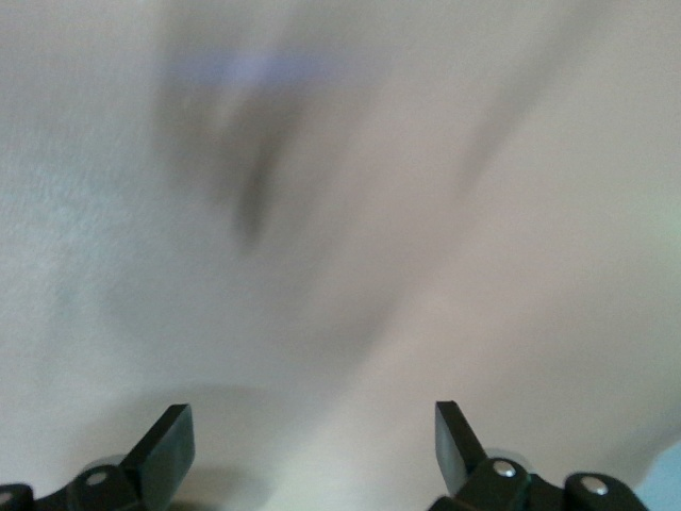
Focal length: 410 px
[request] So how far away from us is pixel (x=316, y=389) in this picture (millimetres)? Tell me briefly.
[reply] Seen from the camera, pixel (x=316, y=389) lies at a depth of 267 millimetres.
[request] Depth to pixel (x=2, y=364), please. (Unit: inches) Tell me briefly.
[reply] The camera is separated from pixel (x=2, y=364) by 7.6 inches.
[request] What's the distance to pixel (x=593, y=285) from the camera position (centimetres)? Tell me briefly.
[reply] Relative to the camera, pixel (x=593, y=285) sits at a depth of 27.7 centimetres.
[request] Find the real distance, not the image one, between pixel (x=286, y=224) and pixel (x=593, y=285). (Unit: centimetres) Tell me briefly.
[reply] Pixel (x=593, y=285) lies at a distance from pixel (x=286, y=224) of about 21.8 centimetres.
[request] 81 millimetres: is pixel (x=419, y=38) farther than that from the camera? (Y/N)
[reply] Y
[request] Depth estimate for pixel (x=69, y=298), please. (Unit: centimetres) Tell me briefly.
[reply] Pixel (x=69, y=298) lies at roughly 18.1 centimetres from the camera.
